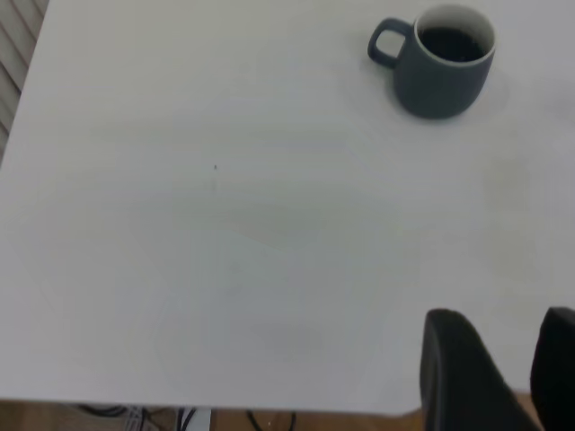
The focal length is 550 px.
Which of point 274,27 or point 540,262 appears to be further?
point 274,27

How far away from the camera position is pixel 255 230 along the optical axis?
1.773ft

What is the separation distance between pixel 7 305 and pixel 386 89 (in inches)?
17.28

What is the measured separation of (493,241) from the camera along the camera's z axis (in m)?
0.540

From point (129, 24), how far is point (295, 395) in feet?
1.483

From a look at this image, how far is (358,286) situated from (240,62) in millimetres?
288

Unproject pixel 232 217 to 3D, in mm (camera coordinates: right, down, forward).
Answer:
(-61, -4, 545)

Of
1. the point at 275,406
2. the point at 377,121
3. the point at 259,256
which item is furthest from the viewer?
the point at 377,121

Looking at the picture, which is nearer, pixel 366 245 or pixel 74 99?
pixel 366 245

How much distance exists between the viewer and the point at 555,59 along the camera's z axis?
0.629 metres

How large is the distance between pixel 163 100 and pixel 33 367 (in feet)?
0.971

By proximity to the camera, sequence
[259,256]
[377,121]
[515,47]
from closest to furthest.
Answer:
[259,256], [377,121], [515,47]

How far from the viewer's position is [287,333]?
0.501 metres

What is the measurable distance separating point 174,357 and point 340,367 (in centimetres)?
14.7

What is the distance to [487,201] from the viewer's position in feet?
1.826

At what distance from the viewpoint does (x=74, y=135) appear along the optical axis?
57.9 centimetres

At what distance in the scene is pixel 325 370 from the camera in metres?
0.488

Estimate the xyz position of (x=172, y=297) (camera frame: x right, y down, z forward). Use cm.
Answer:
(-11.2, 7.0, 51.2)

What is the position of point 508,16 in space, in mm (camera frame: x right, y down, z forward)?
(253, -242, 653)

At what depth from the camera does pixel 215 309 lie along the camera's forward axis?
1.668 ft

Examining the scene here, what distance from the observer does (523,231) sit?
0.545 metres

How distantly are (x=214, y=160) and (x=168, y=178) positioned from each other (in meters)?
0.050

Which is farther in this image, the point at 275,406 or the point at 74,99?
the point at 74,99
